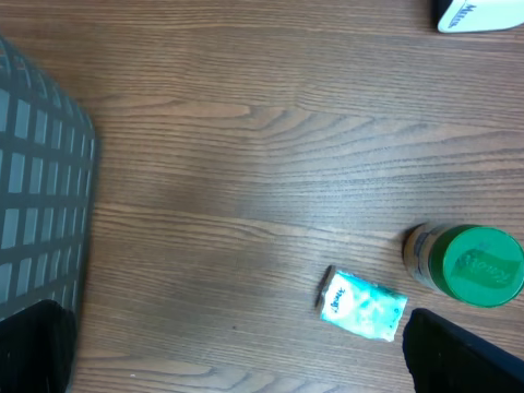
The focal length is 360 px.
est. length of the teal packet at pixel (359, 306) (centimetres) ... 8
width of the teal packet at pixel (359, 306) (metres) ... 0.05
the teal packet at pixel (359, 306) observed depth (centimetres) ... 34
